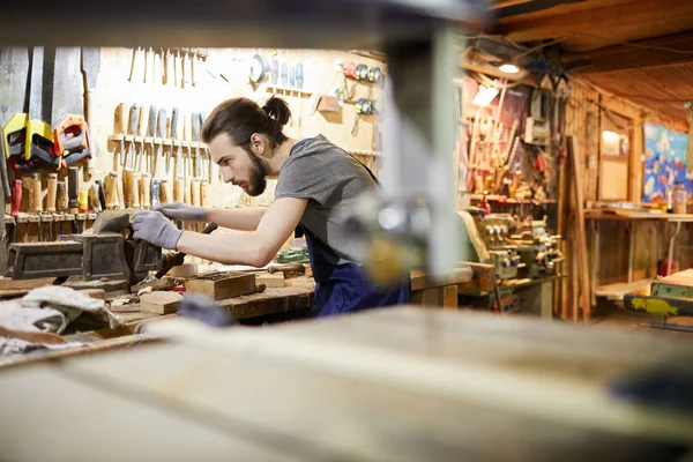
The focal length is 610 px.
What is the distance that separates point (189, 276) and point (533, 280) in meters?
3.43

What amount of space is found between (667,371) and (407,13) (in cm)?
48

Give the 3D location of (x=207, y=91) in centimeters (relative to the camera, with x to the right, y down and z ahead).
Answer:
(-97, -97, 426)

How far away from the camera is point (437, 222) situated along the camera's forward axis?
751 millimetres

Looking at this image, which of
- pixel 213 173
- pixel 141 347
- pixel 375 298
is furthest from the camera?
pixel 213 173

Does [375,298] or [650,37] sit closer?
[375,298]

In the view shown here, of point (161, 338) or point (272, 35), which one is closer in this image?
point (272, 35)

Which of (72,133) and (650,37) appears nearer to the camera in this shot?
(72,133)

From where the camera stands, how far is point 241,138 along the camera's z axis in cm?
252

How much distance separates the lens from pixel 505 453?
0.48 metres

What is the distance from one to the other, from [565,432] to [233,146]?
2.19 metres

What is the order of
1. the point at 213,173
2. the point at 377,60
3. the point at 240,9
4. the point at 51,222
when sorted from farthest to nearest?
the point at 377,60 → the point at 213,173 → the point at 51,222 → the point at 240,9

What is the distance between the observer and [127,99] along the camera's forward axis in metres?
3.85

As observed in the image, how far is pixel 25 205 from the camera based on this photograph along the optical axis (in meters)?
3.46

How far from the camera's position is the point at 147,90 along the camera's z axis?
395 centimetres

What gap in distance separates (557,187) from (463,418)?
674cm

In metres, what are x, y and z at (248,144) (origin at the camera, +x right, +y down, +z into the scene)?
(-0.40, -0.36, 2.53)

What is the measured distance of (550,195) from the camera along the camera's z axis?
679 cm

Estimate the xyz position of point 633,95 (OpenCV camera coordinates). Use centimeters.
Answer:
(365, -173, 780)

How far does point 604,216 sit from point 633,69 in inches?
64.6

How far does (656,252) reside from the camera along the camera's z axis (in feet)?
29.9

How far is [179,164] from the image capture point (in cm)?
406

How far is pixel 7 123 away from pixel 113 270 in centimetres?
163
